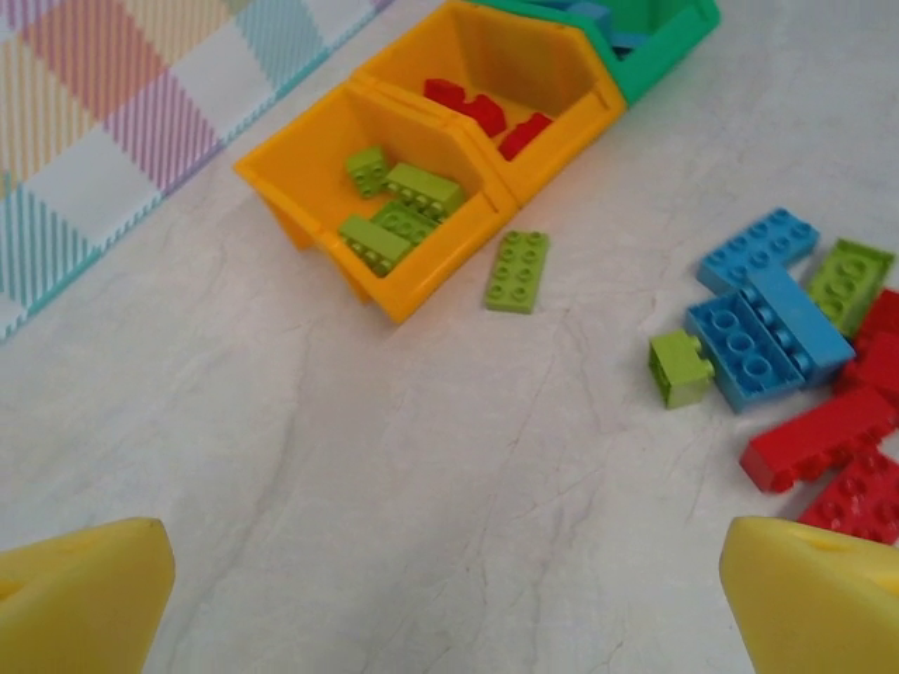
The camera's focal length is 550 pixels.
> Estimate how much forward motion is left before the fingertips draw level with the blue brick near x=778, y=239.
About 0.251 m.
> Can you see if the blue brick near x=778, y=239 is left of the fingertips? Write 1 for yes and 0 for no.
0
